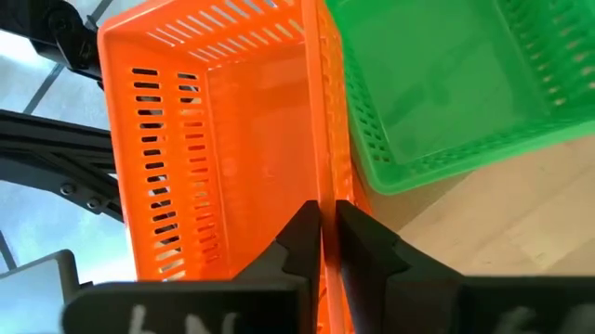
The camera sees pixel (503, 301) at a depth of 0.034 m.
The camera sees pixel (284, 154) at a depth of 0.184 m.
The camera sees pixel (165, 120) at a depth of 0.181 m.
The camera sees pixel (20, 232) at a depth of 1.743 m.
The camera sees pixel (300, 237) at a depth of 0.076 m.
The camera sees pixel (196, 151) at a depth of 0.196 m.
